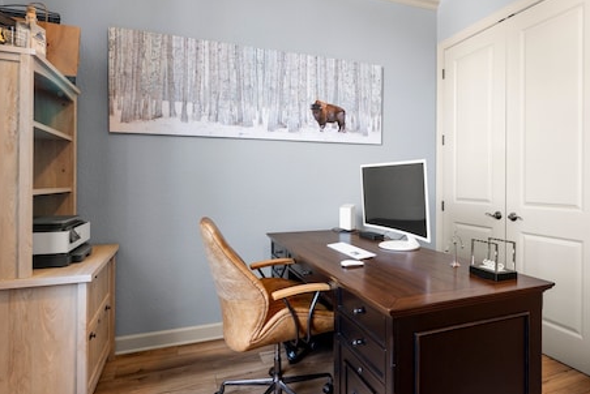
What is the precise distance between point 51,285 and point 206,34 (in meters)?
1.82

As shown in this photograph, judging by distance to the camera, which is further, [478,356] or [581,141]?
[581,141]

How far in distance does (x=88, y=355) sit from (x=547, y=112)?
290 cm

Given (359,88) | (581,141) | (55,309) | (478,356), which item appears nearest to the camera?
(478,356)

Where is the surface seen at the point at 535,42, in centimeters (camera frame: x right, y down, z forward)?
(162, -104, 218)

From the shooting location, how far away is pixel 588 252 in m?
1.92

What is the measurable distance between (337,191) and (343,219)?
310 millimetres

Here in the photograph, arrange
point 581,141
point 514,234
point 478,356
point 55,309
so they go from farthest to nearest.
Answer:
point 514,234 > point 581,141 > point 55,309 > point 478,356

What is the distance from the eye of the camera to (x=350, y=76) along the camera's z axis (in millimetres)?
2793

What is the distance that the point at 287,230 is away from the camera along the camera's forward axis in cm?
272

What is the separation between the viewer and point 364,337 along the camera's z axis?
124 centimetres

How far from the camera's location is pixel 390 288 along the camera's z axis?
1.24m

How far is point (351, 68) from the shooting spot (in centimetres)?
279

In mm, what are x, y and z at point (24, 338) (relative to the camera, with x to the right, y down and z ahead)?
(-1122, 593, 1599)

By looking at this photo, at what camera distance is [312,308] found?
1.56 meters

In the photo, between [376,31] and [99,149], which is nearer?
[99,149]

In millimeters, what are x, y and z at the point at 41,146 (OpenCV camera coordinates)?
(-1523, -308, 2286)

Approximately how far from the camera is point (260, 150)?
2.63m

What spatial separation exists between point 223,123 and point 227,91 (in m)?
0.23

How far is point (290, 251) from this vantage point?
2031mm

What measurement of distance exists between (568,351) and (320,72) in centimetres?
255

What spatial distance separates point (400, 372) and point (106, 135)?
7.32 ft

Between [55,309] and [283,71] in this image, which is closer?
[55,309]
